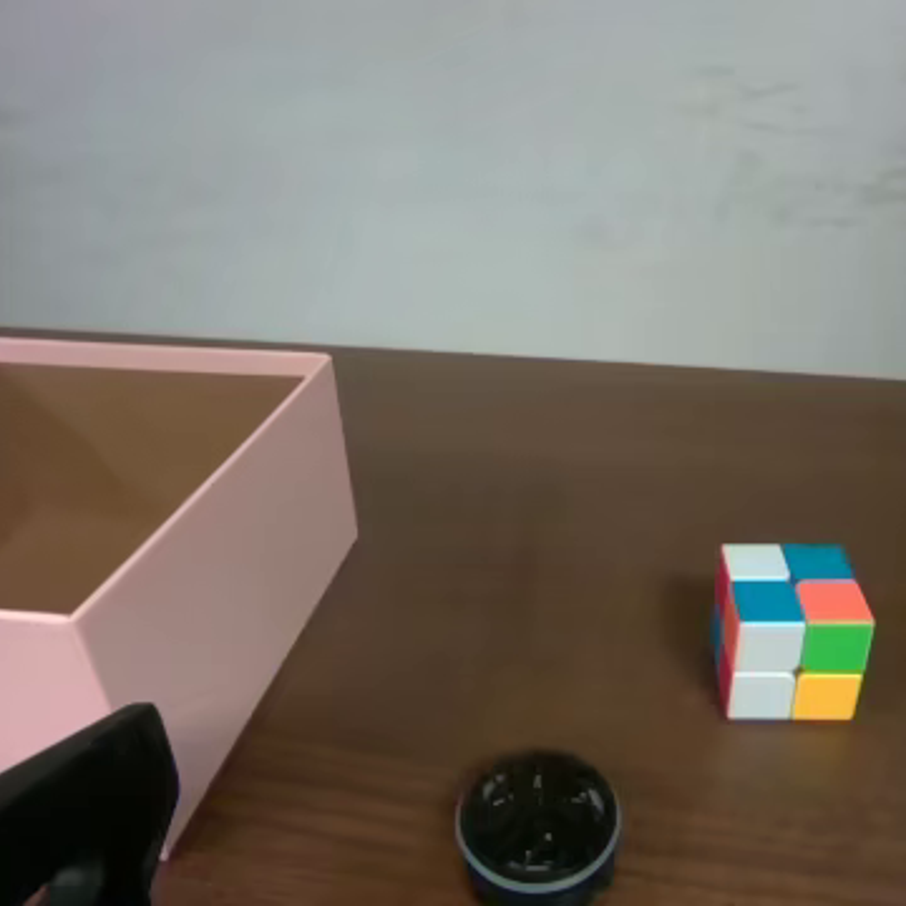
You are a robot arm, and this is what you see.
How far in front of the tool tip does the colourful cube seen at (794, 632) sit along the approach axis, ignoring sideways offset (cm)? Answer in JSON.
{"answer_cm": 17.2}

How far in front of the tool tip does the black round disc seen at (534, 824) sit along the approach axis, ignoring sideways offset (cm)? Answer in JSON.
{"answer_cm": 11.4}

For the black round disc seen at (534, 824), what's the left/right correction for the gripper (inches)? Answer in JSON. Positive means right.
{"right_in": -0.4}

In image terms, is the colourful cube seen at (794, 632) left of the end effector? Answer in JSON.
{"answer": false}

